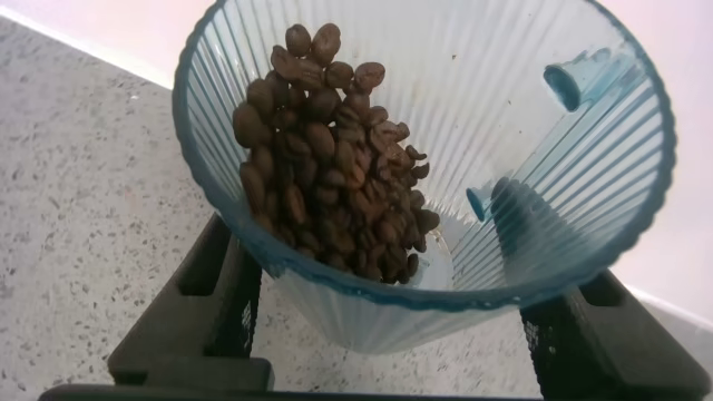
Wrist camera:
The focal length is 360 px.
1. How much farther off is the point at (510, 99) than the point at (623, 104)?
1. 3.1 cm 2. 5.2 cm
1
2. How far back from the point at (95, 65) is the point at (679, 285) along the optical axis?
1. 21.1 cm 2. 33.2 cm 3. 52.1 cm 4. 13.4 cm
4
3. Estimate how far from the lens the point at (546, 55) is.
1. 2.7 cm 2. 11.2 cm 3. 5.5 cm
2
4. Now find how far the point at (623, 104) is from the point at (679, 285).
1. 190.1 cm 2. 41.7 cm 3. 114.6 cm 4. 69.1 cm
2
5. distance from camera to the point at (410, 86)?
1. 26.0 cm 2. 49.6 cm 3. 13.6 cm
3
